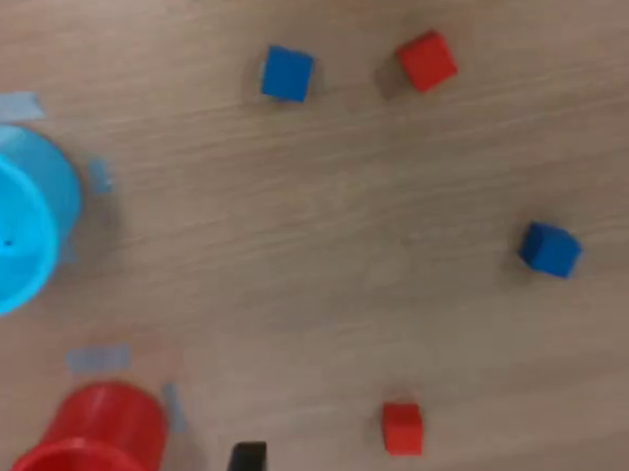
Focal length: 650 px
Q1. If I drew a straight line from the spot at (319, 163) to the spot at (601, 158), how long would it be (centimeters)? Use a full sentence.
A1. Measured in 3D, the distance from the spot at (319, 163) to the spot at (601, 158) is 17.9cm.

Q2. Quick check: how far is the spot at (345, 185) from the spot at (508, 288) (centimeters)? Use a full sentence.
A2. The spot at (345, 185) and the spot at (508, 288) are 13.5cm apart.

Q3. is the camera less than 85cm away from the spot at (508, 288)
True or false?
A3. true

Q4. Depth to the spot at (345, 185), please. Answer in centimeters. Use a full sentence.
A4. Looking through the camera, the spot at (345, 185) is about 41.7cm away.

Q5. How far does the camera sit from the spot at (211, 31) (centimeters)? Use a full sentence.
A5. The camera is separated from the spot at (211, 31) by 38.2cm.

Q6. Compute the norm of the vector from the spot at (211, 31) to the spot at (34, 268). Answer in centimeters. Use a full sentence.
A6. The actual distance between the spot at (211, 31) and the spot at (34, 268) is close to 16.9cm.

